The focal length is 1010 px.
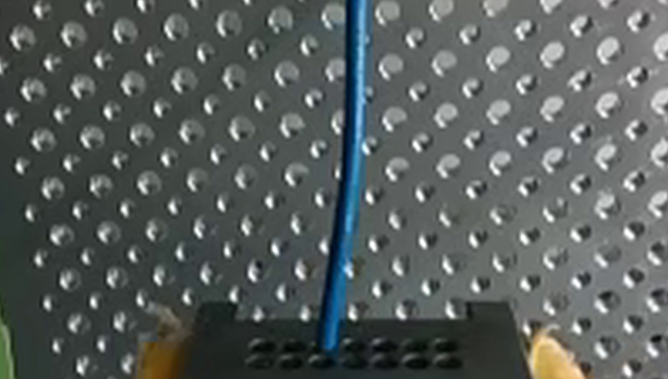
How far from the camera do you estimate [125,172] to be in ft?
1.328

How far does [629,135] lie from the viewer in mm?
383

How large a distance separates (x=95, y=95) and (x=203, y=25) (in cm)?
5.2

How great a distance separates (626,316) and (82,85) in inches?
9.26

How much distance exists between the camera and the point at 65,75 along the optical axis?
0.394m

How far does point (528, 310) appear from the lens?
16.14 inches

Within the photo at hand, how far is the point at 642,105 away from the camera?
1.242 ft

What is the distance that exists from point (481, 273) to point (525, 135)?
0.058 m

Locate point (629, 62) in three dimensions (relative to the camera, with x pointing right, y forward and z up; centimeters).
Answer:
(10.9, 37.4, 4.7)

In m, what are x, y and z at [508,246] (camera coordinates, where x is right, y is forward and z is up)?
(0.070, 0.401, -0.023)

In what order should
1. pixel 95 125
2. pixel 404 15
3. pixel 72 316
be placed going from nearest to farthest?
pixel 404 15 < pixel 95 125 < pixel 72 316

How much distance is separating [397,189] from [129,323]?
0.130 m

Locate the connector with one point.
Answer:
(360,363)

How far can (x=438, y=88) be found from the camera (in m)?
0.383

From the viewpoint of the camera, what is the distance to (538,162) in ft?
1.277

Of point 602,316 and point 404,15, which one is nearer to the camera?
point 404,15

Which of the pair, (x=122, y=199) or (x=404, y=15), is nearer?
(x=404, y=15)

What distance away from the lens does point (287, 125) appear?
0.396 metres
